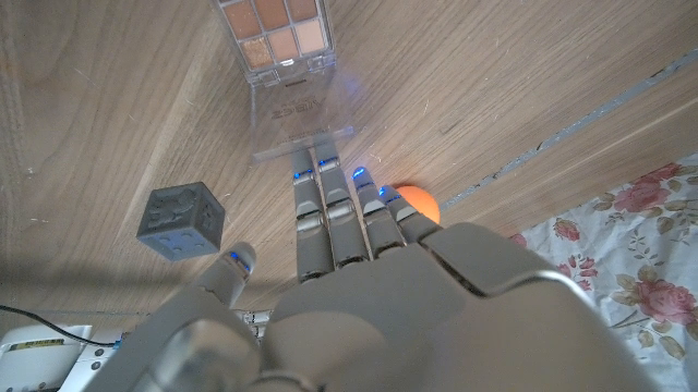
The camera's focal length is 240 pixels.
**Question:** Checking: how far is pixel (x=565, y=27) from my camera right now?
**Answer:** 20.2 cm

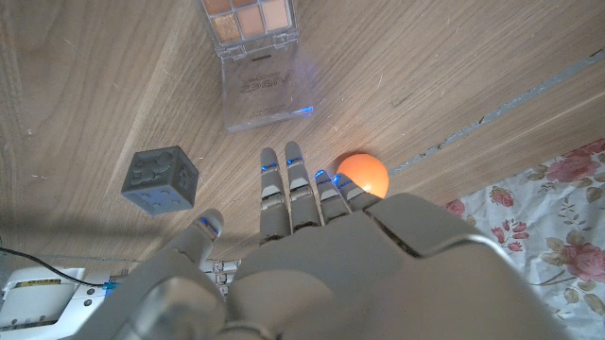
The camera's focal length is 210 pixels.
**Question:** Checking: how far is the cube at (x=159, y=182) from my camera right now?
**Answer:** 23.3 cm

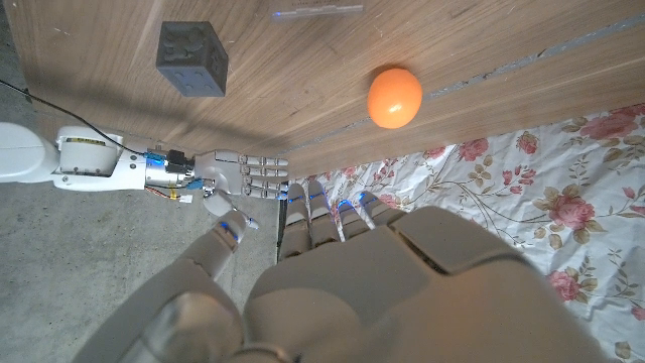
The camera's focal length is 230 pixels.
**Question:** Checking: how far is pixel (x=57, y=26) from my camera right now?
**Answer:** 26.4 cm

